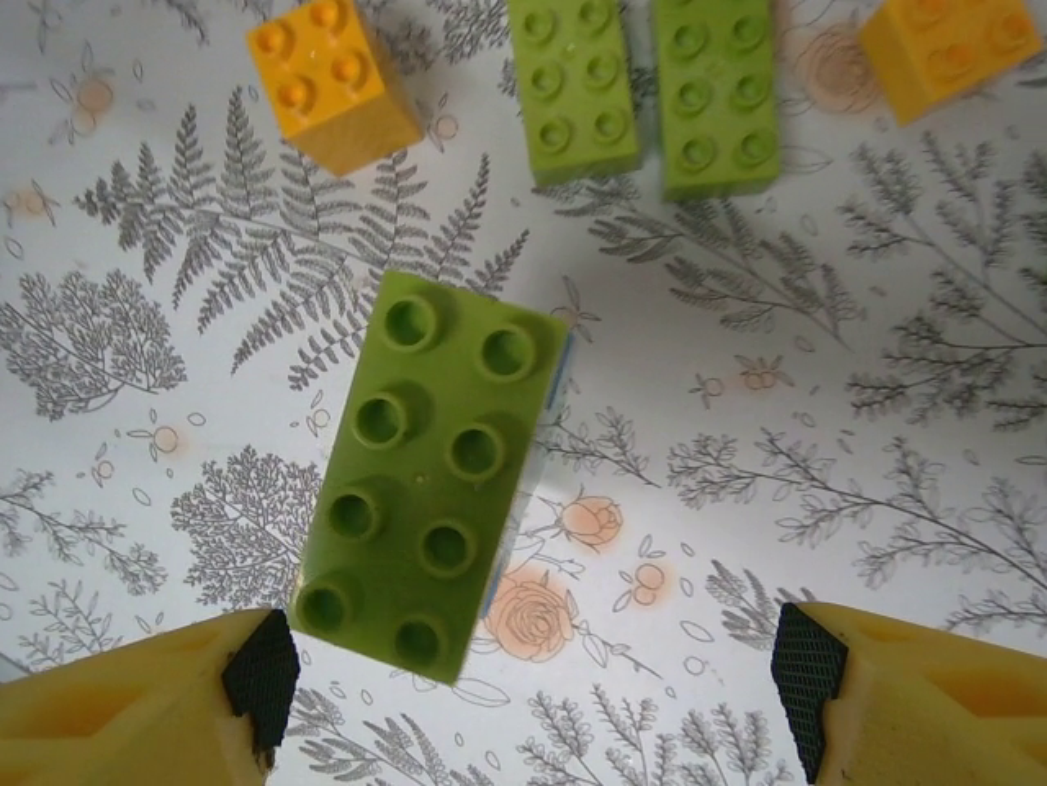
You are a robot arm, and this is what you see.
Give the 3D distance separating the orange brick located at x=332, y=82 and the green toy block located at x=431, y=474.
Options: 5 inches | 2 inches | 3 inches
5 inches
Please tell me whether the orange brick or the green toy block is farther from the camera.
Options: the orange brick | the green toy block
the orange brick
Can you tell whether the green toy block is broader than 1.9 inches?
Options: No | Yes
No
